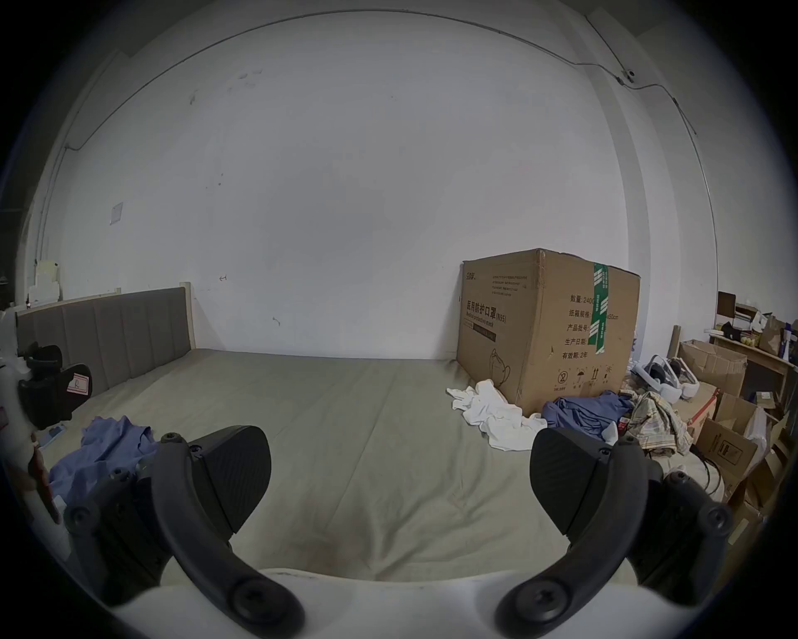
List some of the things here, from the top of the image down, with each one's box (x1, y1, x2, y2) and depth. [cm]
- large cardboard box: [457, 249, 640, 416], 55.0 cm
- white cloth: [446, 379, 547, 451], 51.8 cm

